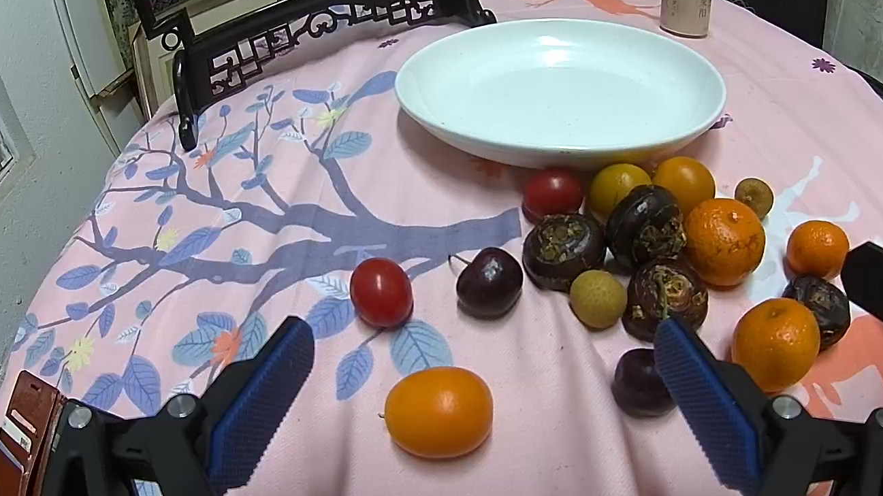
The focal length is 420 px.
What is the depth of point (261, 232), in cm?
24.5
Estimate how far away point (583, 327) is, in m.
0.18
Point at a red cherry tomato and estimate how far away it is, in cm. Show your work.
Pixel: (382, 292)
Opposite edges: (373, 257), (389, 330)
Size in the image = sqrt((389 - 373)**2 + (330 - 257)**2) = 75 px
True size ~ 3.4 cm
Depth = focal length * true size / size in the image = 420 * 3.4 / 75 = 19.0 cm
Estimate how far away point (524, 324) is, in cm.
18.4
